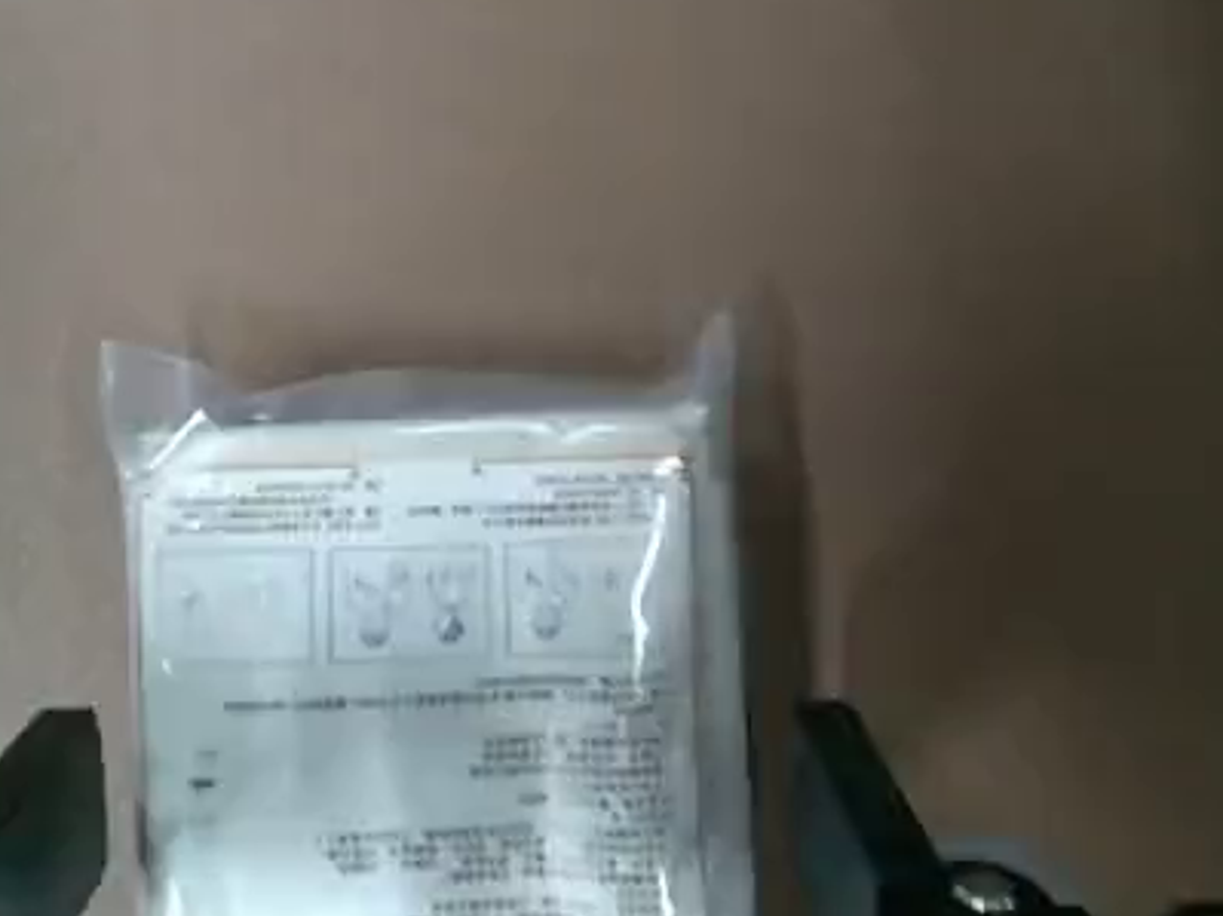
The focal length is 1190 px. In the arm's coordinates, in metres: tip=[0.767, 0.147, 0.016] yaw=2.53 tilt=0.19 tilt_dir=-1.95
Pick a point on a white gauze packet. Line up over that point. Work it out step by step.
White gauze packet: pixel (424, 758)
Where the gripper would land: (457, 717)
Gap right in the image ≈ -0.002 m
Gap up in the image ≈ 0.000 m
Image right, in the arm's axes = (cos(yaw), sin(yaw)) = (cos(2.53), sin(2.53)) = (-0.819, 0.574)
Image up, in the arm's axes = (-sin(yaw), cos(yaw)) = (-0.574, -0.819)
Move = gap right × image right + gap up × image up = -0.002 × (-0.819, 0.574) + 0.000 × (-0.574, -0.819) = (0.002, -0.001) m
New position = tip + move = (0.767, 0.147) + (0.002, -0.001) = (0.769, 0.146) m
Length of the move = √(0.002² + (-0.001)²) = 0.002 m
Already lined up (within 0.02 m)? 0.002 < 0.02, so yes
